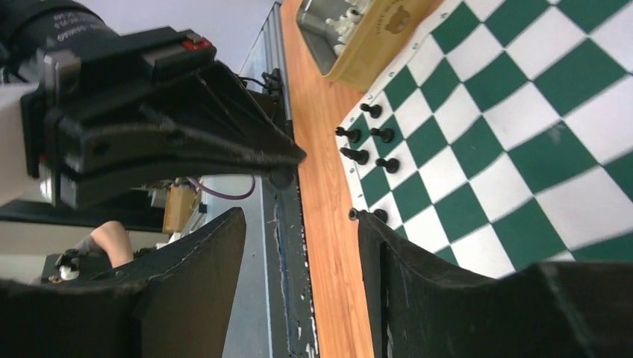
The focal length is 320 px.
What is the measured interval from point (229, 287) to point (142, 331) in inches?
2.42

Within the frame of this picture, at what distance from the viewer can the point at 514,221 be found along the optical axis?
0.705 feet

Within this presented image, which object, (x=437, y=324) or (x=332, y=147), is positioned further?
(x=332, y=147)

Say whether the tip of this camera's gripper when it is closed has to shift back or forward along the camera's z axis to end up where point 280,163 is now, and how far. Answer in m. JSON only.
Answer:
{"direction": "forward", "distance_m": 0.045}

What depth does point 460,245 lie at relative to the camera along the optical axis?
9.69 inches

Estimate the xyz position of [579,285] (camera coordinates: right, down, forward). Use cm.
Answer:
(2.7, 1.1, 3.3)

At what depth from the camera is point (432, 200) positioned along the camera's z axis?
276 mm

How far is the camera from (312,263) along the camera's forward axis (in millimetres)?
422

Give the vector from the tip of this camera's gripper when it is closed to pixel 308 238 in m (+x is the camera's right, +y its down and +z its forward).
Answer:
(0.000, 0.066, 0.293)

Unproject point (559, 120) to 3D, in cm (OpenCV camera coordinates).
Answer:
(15.7, -3.6, 20.3)

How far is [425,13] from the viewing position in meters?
0.321

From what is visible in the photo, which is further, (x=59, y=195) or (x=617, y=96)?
(x=617, y=96)

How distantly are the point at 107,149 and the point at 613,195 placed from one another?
25.6 centimetres

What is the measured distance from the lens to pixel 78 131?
0.405 feet

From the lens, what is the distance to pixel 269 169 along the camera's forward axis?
0.641ft

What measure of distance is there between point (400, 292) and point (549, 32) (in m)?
0.236

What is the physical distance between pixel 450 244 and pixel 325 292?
185mm

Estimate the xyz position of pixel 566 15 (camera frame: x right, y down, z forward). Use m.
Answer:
(0.167, -0.107, 0.210)

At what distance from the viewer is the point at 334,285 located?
374 mm

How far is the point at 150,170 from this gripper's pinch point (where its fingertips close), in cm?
8.1

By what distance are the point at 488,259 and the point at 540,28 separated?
0.166 m

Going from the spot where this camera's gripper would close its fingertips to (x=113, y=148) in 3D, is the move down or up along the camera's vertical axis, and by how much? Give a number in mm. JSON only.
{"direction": "up", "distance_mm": 30}

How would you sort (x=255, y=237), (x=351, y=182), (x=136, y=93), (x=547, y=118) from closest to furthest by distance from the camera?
(x=136, y=93) → (x=547, y=118) → (x=351, y=182) → (x=255, y=237)

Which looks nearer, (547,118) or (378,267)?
(378,267)

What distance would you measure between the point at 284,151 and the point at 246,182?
504 millimetres

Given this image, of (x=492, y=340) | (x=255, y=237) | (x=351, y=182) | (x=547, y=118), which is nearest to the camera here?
(x=492, y=340)

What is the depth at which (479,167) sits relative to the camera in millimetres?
243
